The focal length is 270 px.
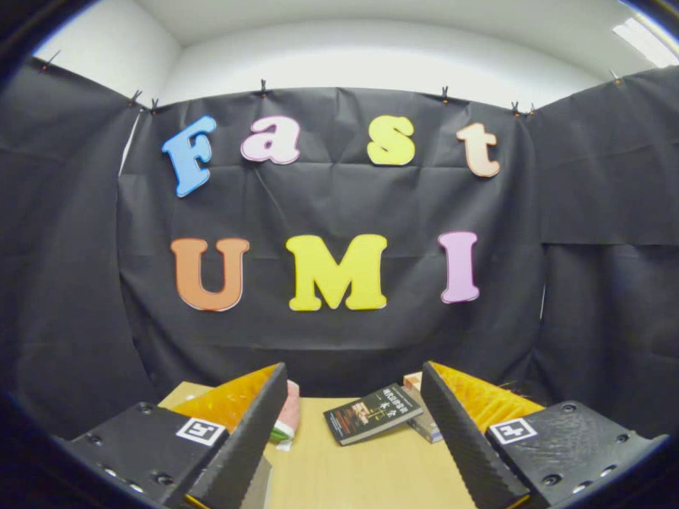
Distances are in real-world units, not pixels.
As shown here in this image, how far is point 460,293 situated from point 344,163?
728 millimetres

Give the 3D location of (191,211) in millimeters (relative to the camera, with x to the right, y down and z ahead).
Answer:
(-606, -196, 979)

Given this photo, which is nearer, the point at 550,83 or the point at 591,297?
the point at 591,297

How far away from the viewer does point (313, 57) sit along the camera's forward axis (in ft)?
3.413

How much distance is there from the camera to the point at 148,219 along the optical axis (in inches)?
37.73

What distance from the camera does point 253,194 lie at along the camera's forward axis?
986 millimetres

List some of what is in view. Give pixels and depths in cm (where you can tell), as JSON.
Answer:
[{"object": "pink shoe", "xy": [289, 415], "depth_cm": 62.8}, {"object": "dark book", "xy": [372, 413], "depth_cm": 64.4}, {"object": "pale wooden table", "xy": [355, 478]}]

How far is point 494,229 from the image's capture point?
954 mm

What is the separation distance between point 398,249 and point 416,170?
37.2cm

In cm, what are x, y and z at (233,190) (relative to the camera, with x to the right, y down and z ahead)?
(-42.2, -28.5, 98.5)

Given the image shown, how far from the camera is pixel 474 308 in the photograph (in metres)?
0.969

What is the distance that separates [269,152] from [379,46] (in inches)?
38.16

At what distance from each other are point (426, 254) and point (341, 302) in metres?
0.373

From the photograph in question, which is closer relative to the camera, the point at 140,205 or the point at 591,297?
the point at 591,297

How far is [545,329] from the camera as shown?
86.8 centimetres

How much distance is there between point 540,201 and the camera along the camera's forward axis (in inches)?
36.49

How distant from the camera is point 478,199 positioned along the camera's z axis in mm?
974
